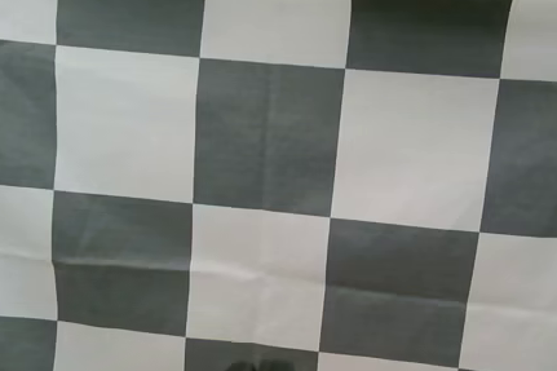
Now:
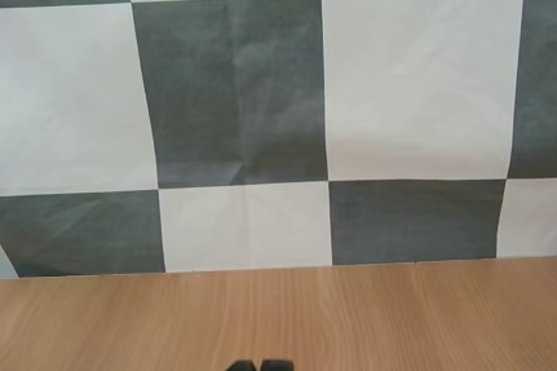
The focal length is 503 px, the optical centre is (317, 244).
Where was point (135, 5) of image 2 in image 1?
[188, 339]
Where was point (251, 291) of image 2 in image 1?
out of view
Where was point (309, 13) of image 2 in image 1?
[310, 361]
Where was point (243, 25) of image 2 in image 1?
[261, 362]
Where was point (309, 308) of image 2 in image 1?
out of view
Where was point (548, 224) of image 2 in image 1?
out of view
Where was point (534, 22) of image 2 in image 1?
out of view
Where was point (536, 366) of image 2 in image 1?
out of view
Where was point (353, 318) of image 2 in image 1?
out of view
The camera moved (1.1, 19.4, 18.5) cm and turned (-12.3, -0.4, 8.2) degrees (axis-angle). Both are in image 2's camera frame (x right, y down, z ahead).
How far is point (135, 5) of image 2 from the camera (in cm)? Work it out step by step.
Match in image 1: (188, 339)
Lens distortion: small
With the camera's turn undone = (188, 339) rotated by (12.3, 0.4, -8.2) degrees = (201, 247)
Disparity in y = 247 - 5 = 242 px
Pixels from centre = 247 - 244 = 3 px
Depth = (focal length * move down - pixels from centre * move ahead) / disparity = (503 * 19.4 - 3 * 18.5) / 242 = (9758.2 - 55.5) / 242 = 9702.7 / 242 = 40.1 cm
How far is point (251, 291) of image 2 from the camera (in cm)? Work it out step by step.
Match in image 1: out of view, so can't triangulate
Depth ≈ 43.2 cm
